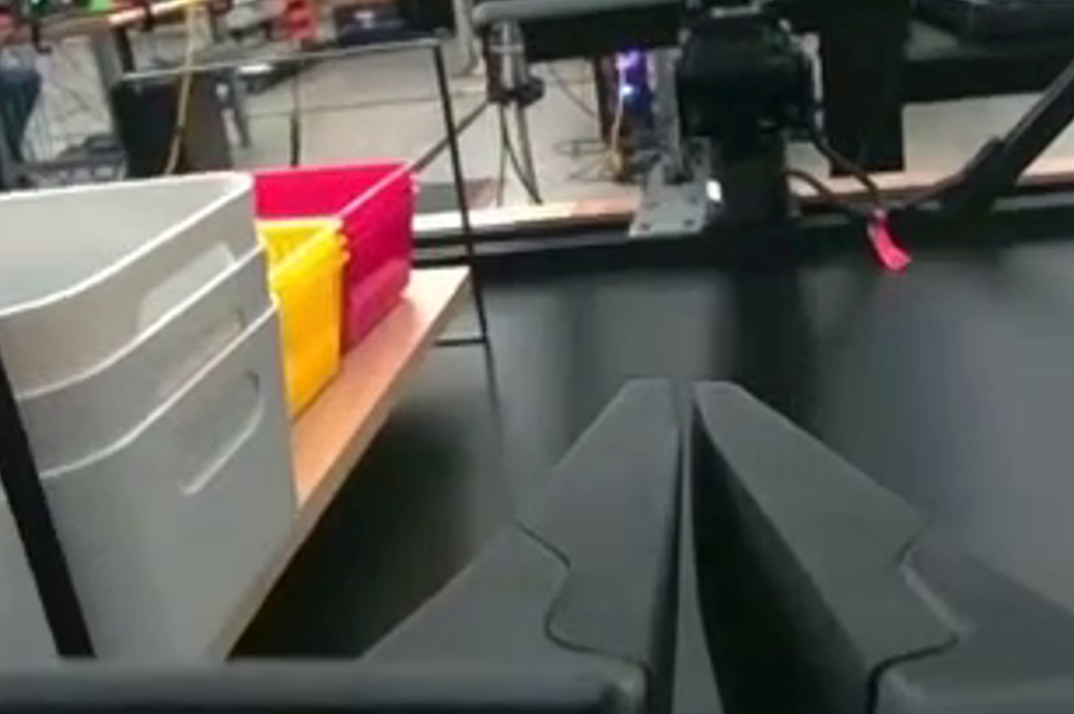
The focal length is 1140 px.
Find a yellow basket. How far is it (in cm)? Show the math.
Pixel: (302, 239)
Edge pixels: (299, 220), (325, 382)
Size in pixels = sqrt((325 - 299)^2 + (382 - 220)^2) = 164 px
Actual size: about 7.7 cm
Depth = focal length * actual size / size in pixels = 1140 * 7.7 / 164 = 53.5 cm
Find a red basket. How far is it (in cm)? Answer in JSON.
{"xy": [372, 204], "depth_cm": 58.3}
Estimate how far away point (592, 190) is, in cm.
78.1
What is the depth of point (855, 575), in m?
0.067
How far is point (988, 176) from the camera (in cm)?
66.0
